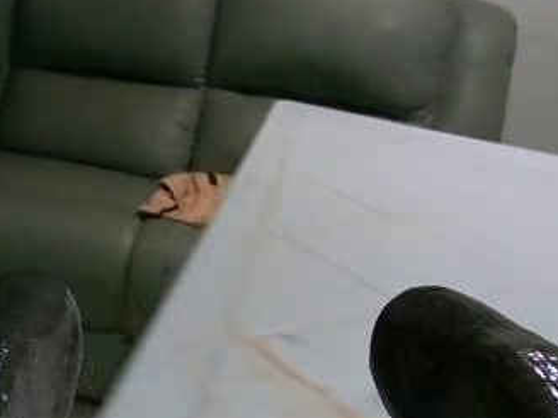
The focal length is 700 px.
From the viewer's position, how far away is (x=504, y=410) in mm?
75

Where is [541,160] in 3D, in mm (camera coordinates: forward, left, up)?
(874, -305, 56)

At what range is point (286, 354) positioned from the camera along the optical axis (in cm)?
32.2

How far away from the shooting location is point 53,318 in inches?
3.30

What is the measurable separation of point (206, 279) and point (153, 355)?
9.0 cm

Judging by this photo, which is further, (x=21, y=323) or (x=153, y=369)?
(x=153, y=369)

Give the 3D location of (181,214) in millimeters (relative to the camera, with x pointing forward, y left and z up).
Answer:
(1239, 179, -10)

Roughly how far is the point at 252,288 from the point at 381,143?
453 millimetres

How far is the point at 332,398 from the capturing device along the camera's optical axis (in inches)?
11.63

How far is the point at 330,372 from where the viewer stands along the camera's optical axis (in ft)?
1.032

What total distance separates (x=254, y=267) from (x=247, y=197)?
13.0 centimetres

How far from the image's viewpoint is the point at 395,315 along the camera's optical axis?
103 mm

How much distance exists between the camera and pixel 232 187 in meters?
0.548

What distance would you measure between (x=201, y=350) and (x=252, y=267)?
0.106 meters

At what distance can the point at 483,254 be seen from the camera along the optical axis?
51.3 cm

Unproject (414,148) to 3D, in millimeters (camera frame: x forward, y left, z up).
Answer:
(814, -148, 67)

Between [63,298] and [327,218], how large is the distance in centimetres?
43.4

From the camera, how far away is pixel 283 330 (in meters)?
0.343
